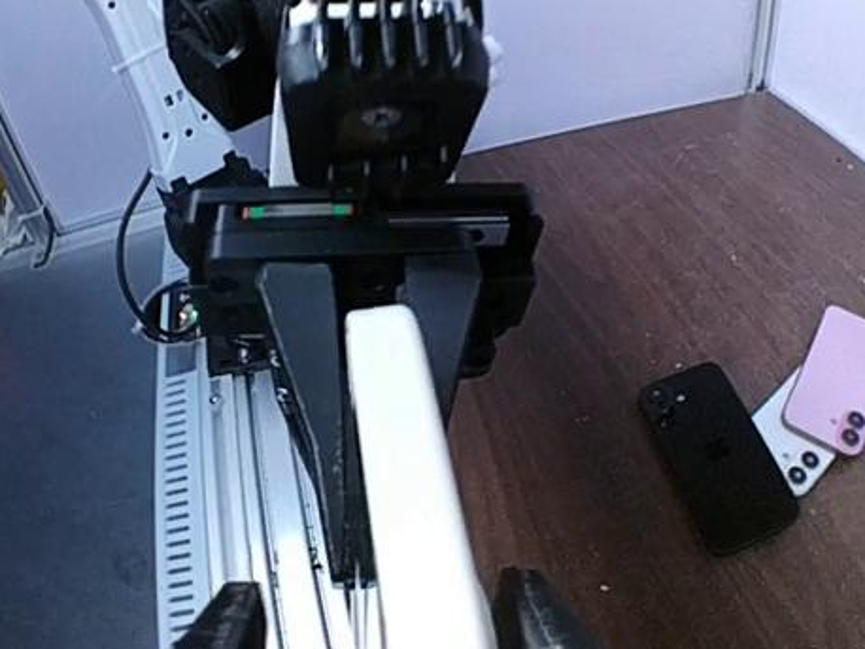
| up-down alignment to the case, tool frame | Up: 2.5 centimetres. |
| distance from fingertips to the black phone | 38.6 centimetres. |
